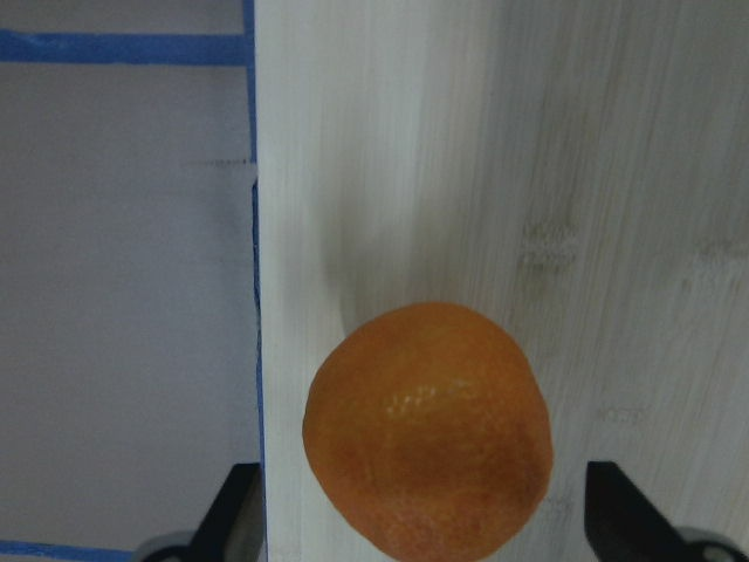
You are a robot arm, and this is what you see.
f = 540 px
Query: sideways and vertical correction to aim the gripper at the orange at pixel (x=427, y=436)? Measure in cm.
Result: It needs 0.1cm to the right and 2.0cm up.
